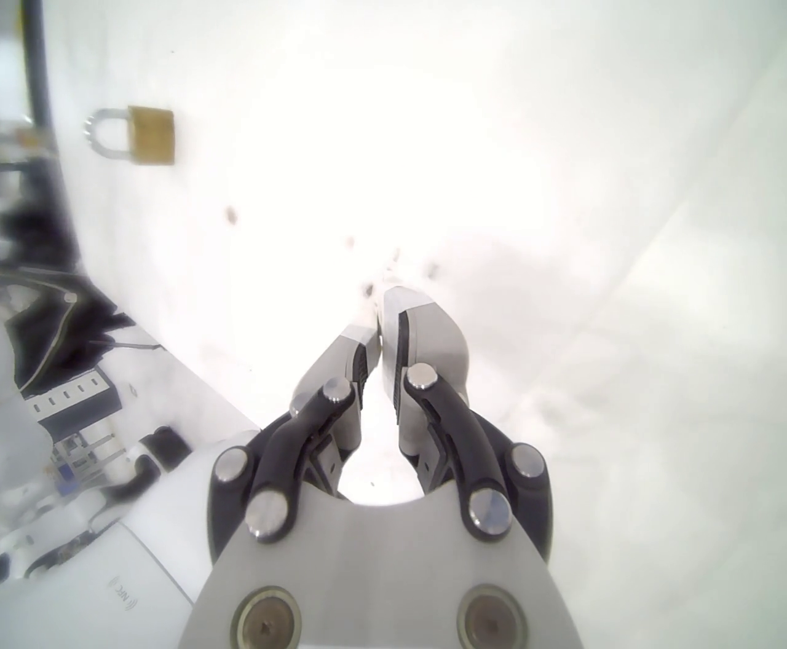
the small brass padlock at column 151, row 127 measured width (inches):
1.6
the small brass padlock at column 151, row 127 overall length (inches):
2.4
